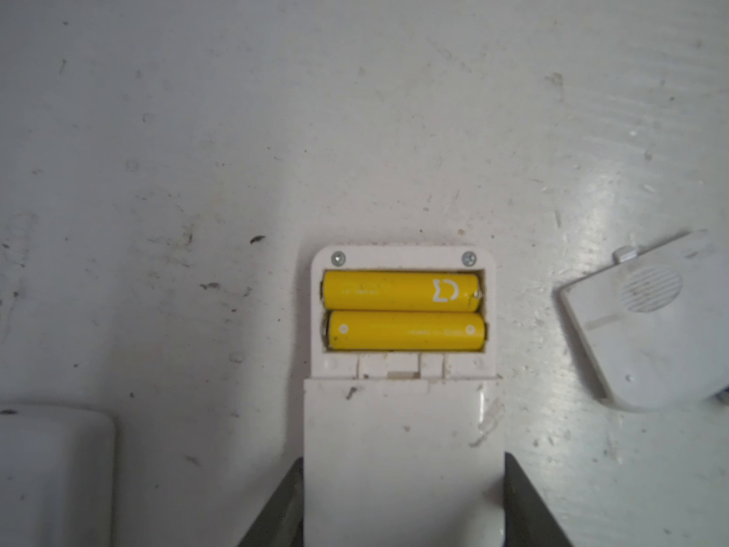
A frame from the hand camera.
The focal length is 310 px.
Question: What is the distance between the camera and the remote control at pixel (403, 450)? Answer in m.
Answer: About 0.078 m

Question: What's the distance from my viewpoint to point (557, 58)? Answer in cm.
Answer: About 9.7 cm

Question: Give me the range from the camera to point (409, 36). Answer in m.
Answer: About 0.103 m

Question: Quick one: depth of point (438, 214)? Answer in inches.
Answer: About 3.8 in

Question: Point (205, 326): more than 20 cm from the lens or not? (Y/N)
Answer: N

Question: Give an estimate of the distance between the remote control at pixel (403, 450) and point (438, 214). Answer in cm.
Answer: About 6.6 cm

